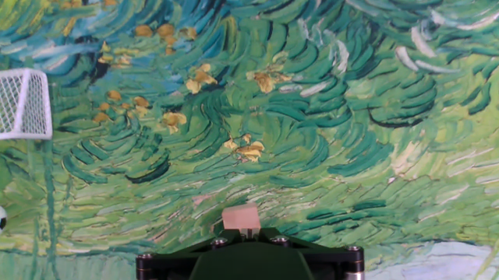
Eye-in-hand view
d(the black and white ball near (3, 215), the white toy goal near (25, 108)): 9.7 cm
